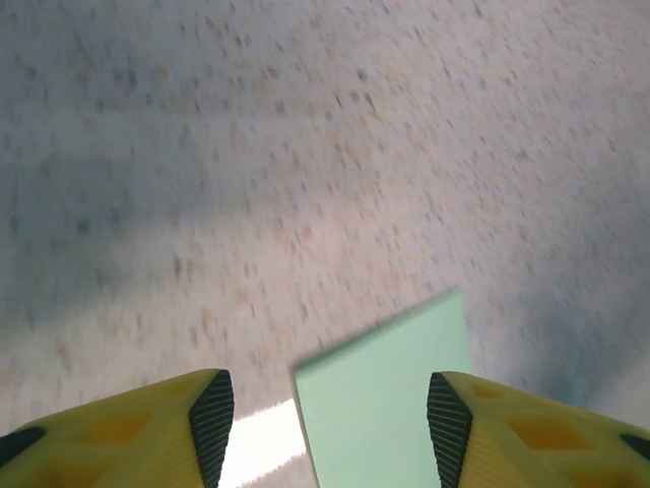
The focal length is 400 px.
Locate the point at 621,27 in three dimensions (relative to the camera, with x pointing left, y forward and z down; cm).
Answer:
(-19.1, 25.3, -13.9)

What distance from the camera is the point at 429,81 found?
0.171 meters

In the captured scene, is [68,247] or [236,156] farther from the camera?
[236,156]

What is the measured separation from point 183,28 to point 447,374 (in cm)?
12.1

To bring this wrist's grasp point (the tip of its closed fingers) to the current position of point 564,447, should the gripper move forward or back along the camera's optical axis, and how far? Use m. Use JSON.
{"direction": "back", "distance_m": 0.033}

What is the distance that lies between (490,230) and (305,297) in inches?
4.29

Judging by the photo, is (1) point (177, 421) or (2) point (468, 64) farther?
(2) point (468, 64)

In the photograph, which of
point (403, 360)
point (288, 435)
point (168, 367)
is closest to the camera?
point (168, 367)

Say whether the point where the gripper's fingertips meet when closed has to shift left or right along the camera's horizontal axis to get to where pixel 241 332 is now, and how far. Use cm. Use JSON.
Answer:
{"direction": "left", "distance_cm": 3.0}

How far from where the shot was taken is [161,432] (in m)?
0.063

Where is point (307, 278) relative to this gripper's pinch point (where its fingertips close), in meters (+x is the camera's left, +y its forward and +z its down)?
(0.008, 0.055, -0.021)

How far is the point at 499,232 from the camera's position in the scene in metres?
0.205

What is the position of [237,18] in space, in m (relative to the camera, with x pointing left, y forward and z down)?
(0.028, 0.126, -0.072)

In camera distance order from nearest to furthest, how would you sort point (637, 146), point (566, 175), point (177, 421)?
point (177, 421), point (566, 175), point (637, 146)

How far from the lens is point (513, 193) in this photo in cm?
20.8

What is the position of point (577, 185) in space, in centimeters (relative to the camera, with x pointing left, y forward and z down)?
(-15.6, 24.2, -3.6)

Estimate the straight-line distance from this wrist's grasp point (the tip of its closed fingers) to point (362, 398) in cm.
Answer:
8.1

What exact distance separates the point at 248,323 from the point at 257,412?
3.3 cm

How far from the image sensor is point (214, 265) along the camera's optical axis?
13.0cm

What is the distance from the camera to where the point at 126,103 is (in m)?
0.112

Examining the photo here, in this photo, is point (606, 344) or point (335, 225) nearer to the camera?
point (335, 225)

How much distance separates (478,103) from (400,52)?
0.052 m

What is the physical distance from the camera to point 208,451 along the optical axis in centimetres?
8.3

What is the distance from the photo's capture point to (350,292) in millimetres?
159

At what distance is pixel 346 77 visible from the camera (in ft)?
0.490

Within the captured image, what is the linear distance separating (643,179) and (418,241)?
0.228 meters
